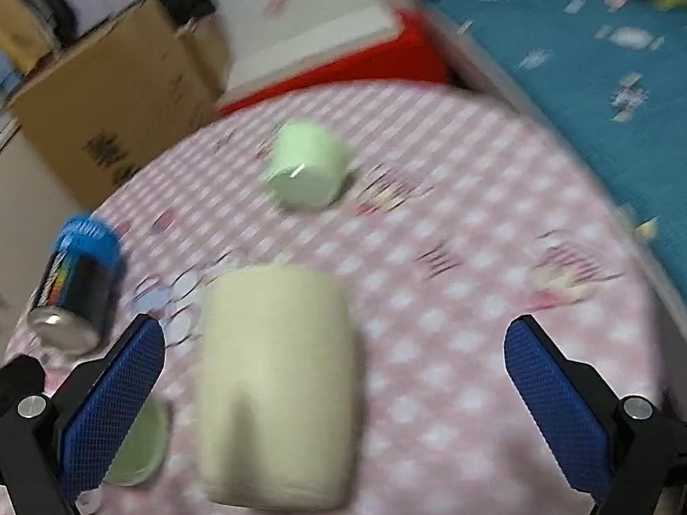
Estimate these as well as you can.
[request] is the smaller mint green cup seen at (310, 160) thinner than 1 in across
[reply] no
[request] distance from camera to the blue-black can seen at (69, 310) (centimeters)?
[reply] Around 27 cm.
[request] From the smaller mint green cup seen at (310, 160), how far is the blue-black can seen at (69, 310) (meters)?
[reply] Best guess: 0.22 m.
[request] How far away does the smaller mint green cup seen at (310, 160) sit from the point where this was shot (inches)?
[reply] The camera is 12 in from the smaller mint green cup seen at (310, 160).
